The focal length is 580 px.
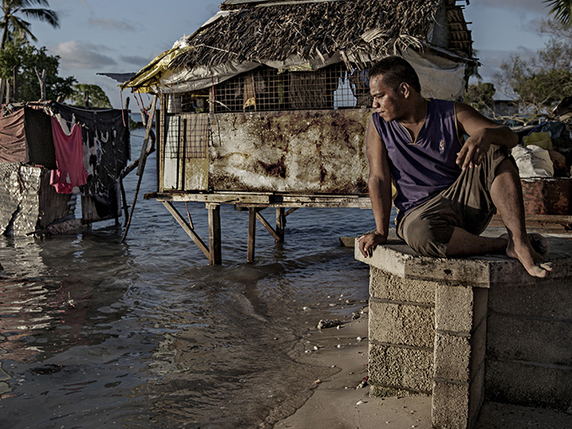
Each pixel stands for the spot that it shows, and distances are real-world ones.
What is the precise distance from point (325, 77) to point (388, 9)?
157 centimetres

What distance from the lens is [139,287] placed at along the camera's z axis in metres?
10.1

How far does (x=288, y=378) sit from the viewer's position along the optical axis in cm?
592

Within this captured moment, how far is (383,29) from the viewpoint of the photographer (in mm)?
9415

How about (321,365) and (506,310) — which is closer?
(506,310)

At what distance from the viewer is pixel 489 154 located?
3.60 metres

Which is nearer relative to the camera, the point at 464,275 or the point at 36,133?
the point at 464,275

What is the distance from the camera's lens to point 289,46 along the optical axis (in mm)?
9666

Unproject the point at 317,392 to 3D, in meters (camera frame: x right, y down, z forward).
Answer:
(0.26, 1.54, 5.21)

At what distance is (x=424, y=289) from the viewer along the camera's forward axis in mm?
4170

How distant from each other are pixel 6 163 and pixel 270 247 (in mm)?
6847

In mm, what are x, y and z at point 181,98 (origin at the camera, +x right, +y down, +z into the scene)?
(-1994, -2222, 10807)

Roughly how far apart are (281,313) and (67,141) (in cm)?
802

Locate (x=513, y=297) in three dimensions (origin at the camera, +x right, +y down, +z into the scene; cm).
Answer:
(150, 55, 409)

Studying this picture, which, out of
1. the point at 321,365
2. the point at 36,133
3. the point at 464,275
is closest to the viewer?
the point at 464,275

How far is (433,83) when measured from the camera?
9.33 m

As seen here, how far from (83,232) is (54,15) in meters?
23.0

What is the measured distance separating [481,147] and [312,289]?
23.0 feet

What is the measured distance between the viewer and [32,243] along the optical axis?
13334 mm

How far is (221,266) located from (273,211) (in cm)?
644

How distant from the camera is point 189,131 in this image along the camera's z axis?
34.6 feet

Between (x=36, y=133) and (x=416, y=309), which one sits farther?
(x=36, y=133)

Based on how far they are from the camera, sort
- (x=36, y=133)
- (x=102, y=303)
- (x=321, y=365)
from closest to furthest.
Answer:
(x=321, y=365) < (x=102, y=303) < (x=36, y=133)
